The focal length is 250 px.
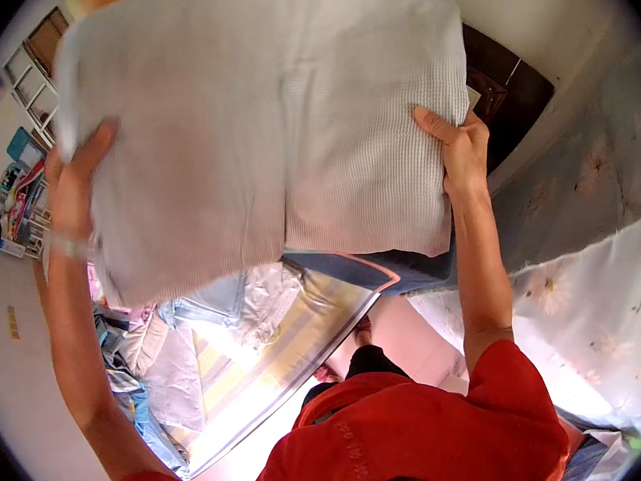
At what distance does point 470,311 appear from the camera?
276mm

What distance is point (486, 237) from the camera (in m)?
0.227

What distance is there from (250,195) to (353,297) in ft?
1.986

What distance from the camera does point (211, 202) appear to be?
270 mm

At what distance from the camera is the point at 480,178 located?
20.7cm

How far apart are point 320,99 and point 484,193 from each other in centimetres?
23.5

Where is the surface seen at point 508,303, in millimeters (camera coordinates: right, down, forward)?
(240, 82, 247)

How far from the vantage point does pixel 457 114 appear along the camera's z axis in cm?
20.7

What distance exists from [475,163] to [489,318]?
0.196 metres

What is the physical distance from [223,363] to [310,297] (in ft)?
1.320

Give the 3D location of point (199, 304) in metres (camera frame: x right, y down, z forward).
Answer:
(-0.387, 0.204, 0.714)

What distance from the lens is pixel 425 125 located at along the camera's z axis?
0.220 m

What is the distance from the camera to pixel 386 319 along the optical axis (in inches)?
48.43

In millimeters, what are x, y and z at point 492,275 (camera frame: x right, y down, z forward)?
(202, 43, 241)

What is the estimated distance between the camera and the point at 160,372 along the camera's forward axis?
69.9 cm

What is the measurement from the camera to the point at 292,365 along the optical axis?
74.8cm

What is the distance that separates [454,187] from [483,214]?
0.138 ft
